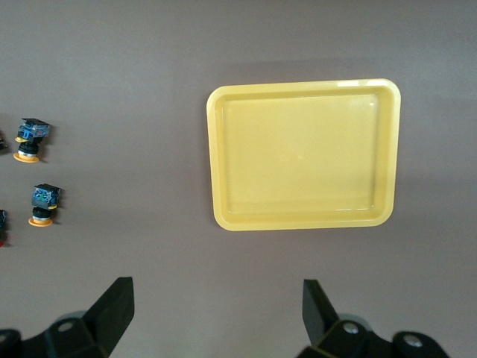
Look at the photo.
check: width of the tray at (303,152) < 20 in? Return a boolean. True
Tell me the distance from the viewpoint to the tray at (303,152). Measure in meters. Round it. Approximately 0.54 m.
